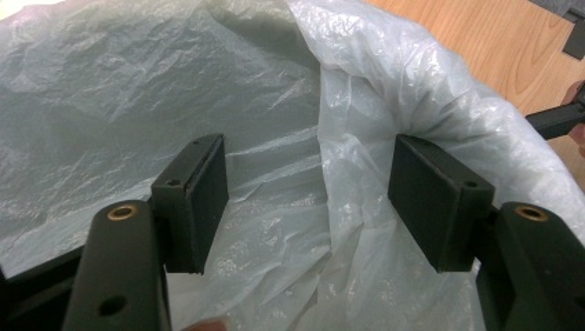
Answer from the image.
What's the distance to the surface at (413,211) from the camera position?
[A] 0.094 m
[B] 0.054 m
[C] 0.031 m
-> A
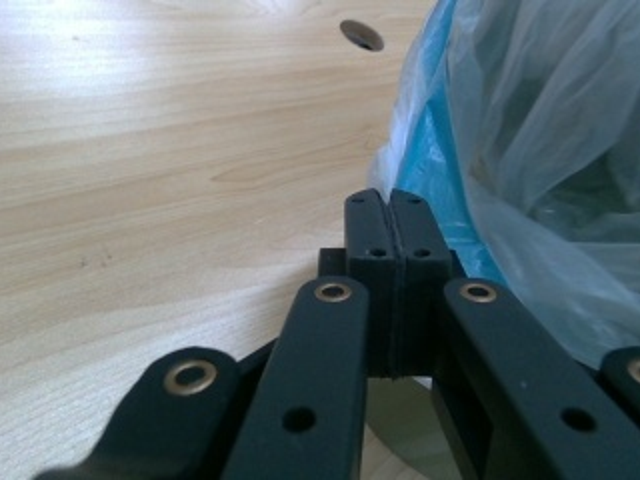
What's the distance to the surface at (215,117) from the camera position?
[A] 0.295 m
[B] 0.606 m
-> A
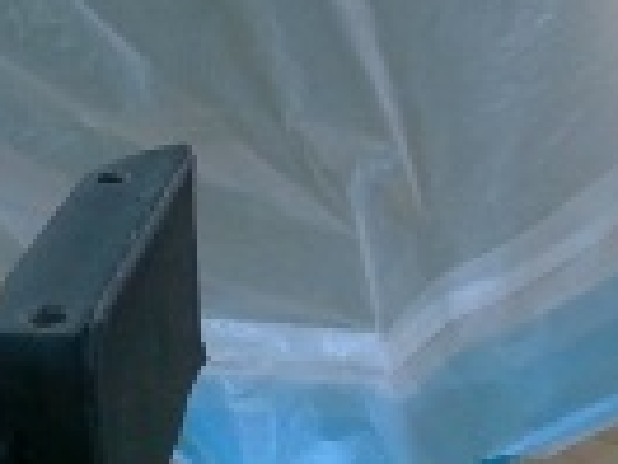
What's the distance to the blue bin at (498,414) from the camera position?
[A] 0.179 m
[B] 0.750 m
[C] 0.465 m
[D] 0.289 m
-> A
